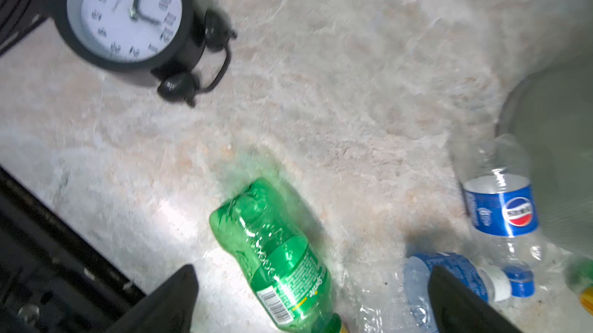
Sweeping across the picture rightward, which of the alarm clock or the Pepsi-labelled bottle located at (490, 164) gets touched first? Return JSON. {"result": "the alarm clock"}
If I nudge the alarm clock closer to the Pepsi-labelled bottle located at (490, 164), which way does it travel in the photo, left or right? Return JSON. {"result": "right"}
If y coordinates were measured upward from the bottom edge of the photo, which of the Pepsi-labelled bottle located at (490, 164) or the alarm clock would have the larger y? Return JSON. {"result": "the alarm clock"}
